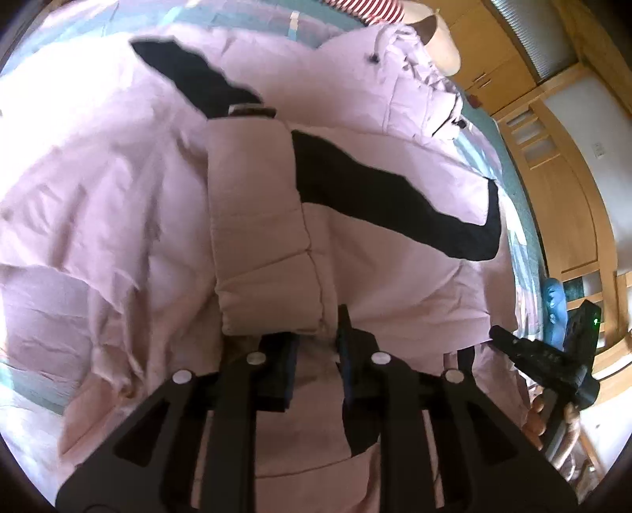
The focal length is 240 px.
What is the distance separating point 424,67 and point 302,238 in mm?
527

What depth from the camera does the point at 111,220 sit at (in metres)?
0.088

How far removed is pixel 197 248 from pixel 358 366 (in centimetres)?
9.0

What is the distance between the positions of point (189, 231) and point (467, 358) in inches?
11.15

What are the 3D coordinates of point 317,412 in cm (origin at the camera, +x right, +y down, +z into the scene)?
(0.1, 9.5, 12.0)

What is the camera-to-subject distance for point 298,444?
0.105 meters

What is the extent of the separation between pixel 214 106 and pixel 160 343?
0.486ft

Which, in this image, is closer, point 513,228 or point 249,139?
point 249,139

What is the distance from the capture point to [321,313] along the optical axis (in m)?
0.105

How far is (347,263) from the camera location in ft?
0.539

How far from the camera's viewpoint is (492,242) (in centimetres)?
28.9

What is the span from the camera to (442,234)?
0.755ft

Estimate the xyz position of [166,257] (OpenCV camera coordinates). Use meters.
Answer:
(-0.072, 0.003, 0.100)

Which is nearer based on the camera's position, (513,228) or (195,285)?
(195,285)

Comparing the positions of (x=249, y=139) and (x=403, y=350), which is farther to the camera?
(x=403, y=350)

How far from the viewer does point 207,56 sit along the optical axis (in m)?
0.137

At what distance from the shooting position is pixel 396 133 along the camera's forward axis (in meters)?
0.257
